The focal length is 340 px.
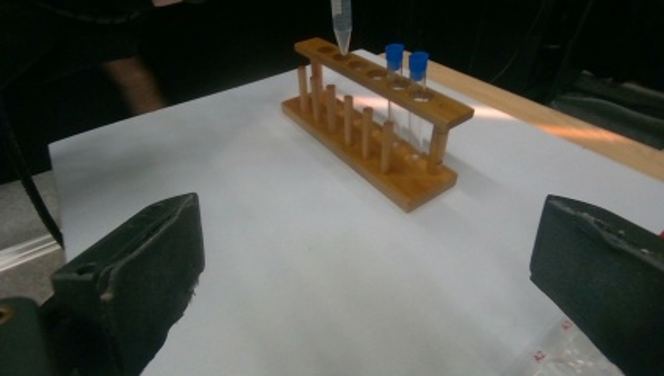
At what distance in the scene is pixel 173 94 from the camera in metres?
1.20

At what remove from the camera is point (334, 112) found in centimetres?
37.4

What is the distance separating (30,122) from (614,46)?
252.5cm

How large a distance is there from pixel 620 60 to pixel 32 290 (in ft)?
8.62

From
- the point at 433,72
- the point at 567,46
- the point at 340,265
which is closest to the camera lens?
the point at 340,265

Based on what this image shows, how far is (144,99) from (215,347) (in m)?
1.18

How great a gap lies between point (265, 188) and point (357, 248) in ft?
0.39

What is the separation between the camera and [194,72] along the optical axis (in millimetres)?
1192

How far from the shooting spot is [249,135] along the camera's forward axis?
0.42m

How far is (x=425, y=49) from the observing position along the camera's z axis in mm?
1533

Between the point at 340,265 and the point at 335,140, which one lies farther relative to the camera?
the point at 335,140

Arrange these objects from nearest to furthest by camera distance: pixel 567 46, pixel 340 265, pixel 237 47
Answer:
pixel 340 265 < pixel 237 47 < pixel 567 46

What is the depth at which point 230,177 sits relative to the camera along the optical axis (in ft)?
1.20

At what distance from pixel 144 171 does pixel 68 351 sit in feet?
1.20

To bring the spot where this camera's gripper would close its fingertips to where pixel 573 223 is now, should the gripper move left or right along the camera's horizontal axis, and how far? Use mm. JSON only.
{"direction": "right", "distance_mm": 44}

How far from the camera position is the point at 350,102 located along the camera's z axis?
1.110 ft

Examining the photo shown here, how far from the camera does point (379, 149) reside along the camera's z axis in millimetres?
367

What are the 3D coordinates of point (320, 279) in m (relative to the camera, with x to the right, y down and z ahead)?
(-0.009, 0.072, 0.266)

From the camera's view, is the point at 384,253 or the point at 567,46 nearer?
the point at 384,253

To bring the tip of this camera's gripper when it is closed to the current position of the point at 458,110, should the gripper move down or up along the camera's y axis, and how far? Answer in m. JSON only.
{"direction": "up", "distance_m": 0.071}

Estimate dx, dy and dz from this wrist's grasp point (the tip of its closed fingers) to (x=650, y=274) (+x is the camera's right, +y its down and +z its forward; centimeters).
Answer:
(4.7, 0.9, -5.3)

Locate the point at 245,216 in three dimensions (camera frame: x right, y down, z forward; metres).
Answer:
(-0.081, 0.028, 0.321)

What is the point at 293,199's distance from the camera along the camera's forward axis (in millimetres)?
335

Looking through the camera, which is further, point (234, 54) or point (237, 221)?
point (234, 54)

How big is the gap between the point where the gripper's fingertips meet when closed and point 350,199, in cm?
22.0

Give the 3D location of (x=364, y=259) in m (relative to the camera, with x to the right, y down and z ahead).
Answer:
(0.027, 0.059, 0.279)

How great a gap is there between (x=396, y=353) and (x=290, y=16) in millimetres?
1252
